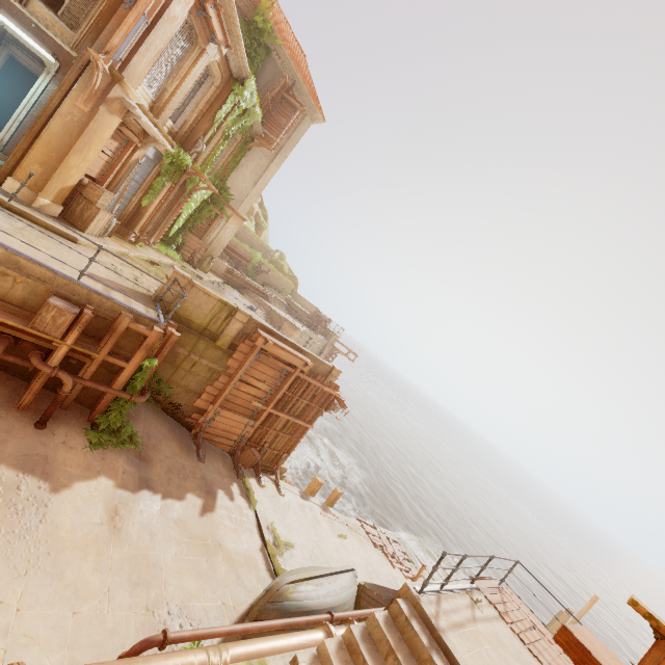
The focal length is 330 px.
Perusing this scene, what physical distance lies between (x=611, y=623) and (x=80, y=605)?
69383 mm

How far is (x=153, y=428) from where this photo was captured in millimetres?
10273

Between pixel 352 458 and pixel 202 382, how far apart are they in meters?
27.1

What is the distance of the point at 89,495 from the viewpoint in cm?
721

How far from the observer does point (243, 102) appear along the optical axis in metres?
15.5

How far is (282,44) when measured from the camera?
58.5 ft

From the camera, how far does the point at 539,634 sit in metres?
8.78

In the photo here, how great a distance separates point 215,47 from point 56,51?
5078 millimetres

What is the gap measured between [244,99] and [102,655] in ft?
61.8

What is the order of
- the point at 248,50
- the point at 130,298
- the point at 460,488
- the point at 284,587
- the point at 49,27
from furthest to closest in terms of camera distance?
the point at 460,488
the point at 248,50
the point at 49,27
the point at 130,298
the point at 284,587

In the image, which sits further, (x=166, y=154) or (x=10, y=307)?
(x=166, y=154)

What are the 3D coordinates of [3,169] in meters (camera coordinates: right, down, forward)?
(-9.08, -4.49, 9.18)

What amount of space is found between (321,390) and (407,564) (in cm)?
1348

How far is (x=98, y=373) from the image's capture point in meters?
8.34

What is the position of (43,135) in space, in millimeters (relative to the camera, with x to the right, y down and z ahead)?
(-7928, -5394, 9109)

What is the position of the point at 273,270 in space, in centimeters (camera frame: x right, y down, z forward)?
(-604, -636, 3422)

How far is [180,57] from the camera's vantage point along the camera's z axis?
11625 millimetres

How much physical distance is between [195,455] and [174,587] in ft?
14.7

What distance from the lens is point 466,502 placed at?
174 feet

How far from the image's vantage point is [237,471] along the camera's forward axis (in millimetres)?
12430

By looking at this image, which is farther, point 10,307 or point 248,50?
point 248,50

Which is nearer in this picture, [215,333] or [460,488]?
[215,333]

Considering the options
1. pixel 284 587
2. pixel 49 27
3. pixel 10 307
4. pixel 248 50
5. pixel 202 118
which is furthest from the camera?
pixel 248 50
